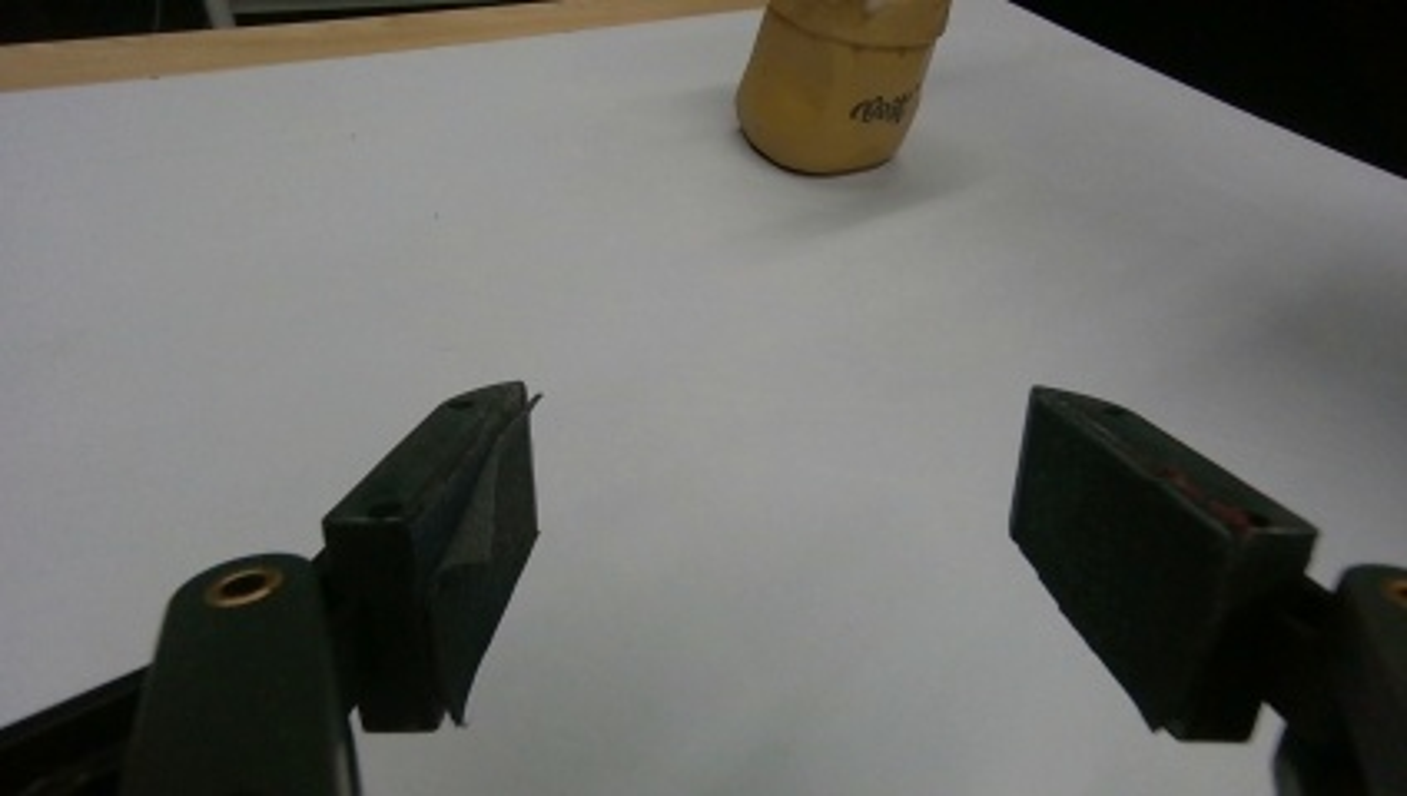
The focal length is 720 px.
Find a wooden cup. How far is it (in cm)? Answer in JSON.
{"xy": [841, 91], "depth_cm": 30.3}
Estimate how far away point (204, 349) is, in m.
0.209
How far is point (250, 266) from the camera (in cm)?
23.6
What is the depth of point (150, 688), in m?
0.053
